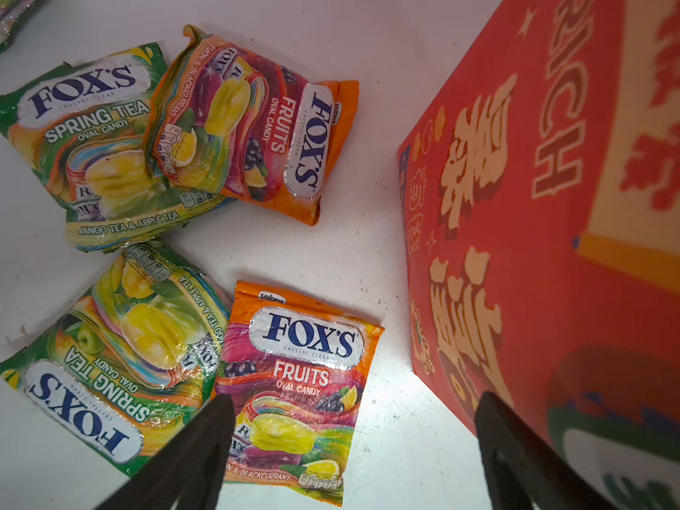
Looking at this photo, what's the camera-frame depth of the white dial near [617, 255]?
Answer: I can't spot any white dial.
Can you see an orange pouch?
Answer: Yes
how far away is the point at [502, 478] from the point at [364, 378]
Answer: Around 0.190 meters
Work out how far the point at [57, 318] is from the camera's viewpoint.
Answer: Around 0.249 meters
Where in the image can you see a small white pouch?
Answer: I can't spot any small white pouch.
